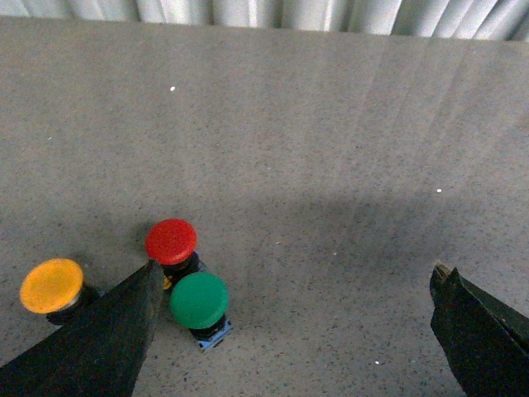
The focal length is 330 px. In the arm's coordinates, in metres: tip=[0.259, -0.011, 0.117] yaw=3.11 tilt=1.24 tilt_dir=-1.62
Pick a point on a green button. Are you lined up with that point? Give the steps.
Green button: pixel (197, 300)
Going straight down, the gripper lands at: (258, 396)
Error right in the image ~ -0.044 m
Error up in the image ~ 0.042 m
Image right, in the arm's axes = (cos(yaw), sin(yaw)) = (cos(3.11), sin(3.11)) = (-1.000, 0.032)
Image up, in the arm's axes = (-sin(yaw), cos(yaw)) = (-0.032, -1.000)
Move = error right * image right + error up * image up = -0.044 * (-1.000, 0.032) + 0.042 * (-0.032, -1.000) = (0.043, -0.043) m
New position = tip + move = (0.259, -0.011) + (0.043, -0.043) = (0.302, -0.054) m
Distance to move = sqrt(0.043**2 + (-0.043)**2) = 0.061 m
Lined up (within 0.02 m)? 0.061 >= 0.02, so no
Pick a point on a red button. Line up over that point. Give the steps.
Red button: pixel (172, 241)
Going straight down, the gripper lands at: (258, 396)
Error right in the image ~ -0.069 m
Error up in the image ~ 0.087 m
Image right, in the arm's axes = (cos(yaw), sin(yaw)) = (cos(3.11), sin(3.11)) = (-1.000, 0.032)
Image up, in the arm's axes = (-sin(yaw), cos(yaw)) = (-0.032, -1.000)
Move = error right * image right + error up * image up = -0.069 * (-1.000, 0.032) + 0.087 * (-0.032, -1.000) = (0.066, -0.089) m
New position = tip + move = (0.259, -0.011) + (0.066, -0.089) = (0.325, -0.100) m
Distance to move = sqrt(0.066**2 + (-0.089)**2) = 0.111 m
Lined up to begin with (within 0.02 m)? 0.111 >= 0.02, so no
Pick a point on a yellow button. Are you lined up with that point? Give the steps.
Yellow button: pixel (51, 286)
Going straight down, the gripper lands at: (258, 396)
Error right in the image ~ -0.139 m
Error up in the image ~ 0.046 m
Image right, in the arm's axes = (cos(yaw), sin(yaw)) = (cos(3.11), sin(3.11)) = (-1.000, 0.032)
Image up, in the arm's axes = (-sin(yaw), cos(yaw)) = (-0.032, -1.000)
Move = error right * image right + error up * image up = -0.139 * (-1.000, 0.032) + 0.046 * (-0.032, -1.000) = (0.138, -0.050) m
New position = tip + move = (0.259, -0.011) + (0.138, -0.050) = (0.397, -0.061) m
Distance to move = sqrt(0.138**2 + (-0.050)**2) = 0.147 m
Lined up (within 0.02 m)? 0.147 >= 0.02, so no
